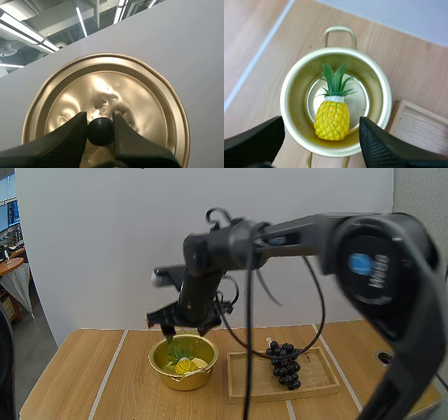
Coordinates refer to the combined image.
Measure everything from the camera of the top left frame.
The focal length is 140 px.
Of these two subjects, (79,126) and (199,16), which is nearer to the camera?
(79,126)

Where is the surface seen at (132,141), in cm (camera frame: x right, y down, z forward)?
(0.9, 2.9, 6.6)

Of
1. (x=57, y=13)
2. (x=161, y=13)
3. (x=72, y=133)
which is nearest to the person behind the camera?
(x=72, y=133)

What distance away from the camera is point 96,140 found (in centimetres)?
11.5

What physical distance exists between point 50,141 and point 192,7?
0.32m

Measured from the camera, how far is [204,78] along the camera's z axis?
22.9cm

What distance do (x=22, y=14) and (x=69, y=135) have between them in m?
0.47

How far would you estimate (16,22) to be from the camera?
0.37 metres

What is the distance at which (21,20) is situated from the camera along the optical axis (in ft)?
1.30

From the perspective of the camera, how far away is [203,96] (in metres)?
0.22

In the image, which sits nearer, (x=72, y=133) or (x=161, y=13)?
(x=72, y=133)

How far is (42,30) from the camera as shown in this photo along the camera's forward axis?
1.344 ft

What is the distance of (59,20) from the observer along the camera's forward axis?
1.352ft

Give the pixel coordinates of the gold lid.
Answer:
(140, 105)

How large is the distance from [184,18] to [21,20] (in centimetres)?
43.3

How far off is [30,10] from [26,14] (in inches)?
0.58

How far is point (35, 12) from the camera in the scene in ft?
1.33

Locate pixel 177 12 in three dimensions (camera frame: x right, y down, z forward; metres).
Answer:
(0.121, -0.134, 0.257)
